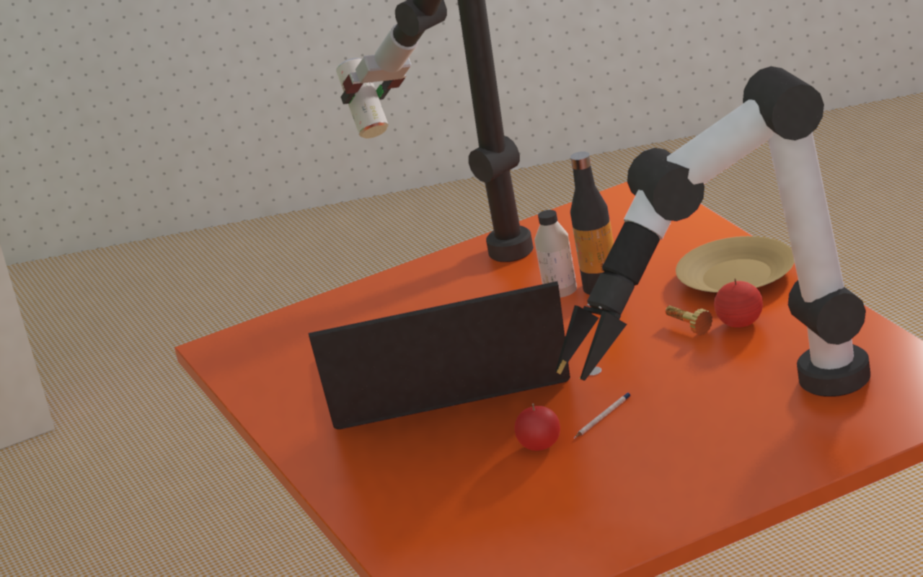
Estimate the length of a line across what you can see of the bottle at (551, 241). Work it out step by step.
True span ≈ 14.4 cm
Opposite edges: (546, 210), (561, 296)
Apparent span = √((561 − 546)² + (296 − 210)²) = 87 px
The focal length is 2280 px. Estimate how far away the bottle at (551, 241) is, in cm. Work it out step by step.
Distance = focal length × true span ÷ apparent span = 2280 × 14.4 ÷ 87 = 377.4 cm
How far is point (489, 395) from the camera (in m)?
3.369
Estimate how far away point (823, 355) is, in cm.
320.0
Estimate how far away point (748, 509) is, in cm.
299.2
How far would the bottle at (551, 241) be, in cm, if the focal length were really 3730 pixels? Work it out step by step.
Distance = focal length × true span ÷ apparent span = 3730 × 14.4 ÷ 87 = 617.4 cm
